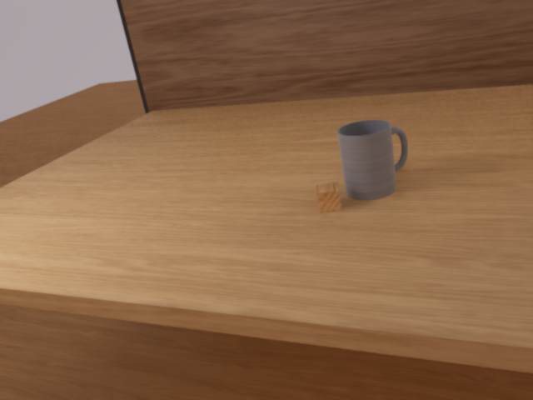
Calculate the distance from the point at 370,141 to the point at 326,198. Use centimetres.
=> 9.7 cm.
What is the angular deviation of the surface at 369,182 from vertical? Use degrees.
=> 1 deg.
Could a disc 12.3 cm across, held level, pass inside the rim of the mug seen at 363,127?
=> Nope.
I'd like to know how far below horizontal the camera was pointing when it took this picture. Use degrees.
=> 22 deg.
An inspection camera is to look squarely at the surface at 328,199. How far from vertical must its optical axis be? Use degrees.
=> 90 deg.
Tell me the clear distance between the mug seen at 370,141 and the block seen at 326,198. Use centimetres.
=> 1.6 cm.
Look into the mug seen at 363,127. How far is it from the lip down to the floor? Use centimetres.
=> 8.9 cm.
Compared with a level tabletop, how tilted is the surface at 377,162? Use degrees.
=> 89 deg.
